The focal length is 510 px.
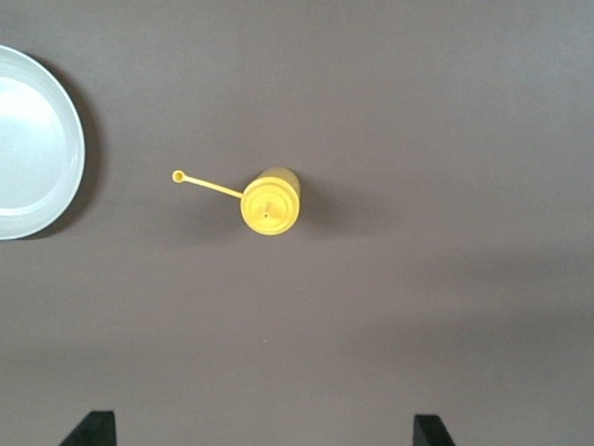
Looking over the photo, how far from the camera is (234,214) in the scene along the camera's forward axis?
55.3 cm

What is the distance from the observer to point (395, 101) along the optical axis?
530 millimetres

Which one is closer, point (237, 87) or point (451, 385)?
point (237, 87)

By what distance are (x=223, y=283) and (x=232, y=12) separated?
0.285m

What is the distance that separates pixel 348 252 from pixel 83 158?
0.965ft

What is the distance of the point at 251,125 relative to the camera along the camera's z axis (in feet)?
1.762

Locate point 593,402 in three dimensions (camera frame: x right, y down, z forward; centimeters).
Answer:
(34.8, 21.0, 57.9)

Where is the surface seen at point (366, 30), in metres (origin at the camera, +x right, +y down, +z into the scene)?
(0.071, -0.195, 0.520)

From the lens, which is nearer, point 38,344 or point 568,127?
point 568,127

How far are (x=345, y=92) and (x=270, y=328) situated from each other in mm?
271

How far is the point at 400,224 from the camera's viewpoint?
0.550 meters

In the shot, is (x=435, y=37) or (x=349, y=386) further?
(x=349, y=386)

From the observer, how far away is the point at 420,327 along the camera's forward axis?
1.865 ft

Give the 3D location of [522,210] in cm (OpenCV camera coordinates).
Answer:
(24.3, -1.3, 54.4)

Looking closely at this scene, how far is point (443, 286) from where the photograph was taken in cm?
56.0

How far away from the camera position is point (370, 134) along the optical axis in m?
0.536

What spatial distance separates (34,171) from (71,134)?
0.198ft

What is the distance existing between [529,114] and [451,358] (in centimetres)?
28.0

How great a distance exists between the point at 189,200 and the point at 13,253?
209 millimetres

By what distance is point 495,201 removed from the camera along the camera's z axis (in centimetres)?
54.3

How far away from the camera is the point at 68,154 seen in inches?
21.08
